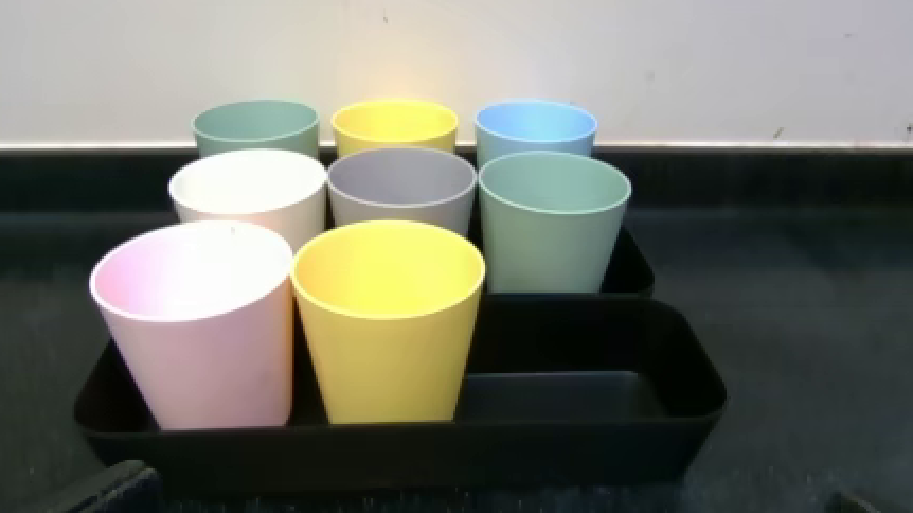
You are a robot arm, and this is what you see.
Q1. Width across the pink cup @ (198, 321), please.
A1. 6.5 cm.

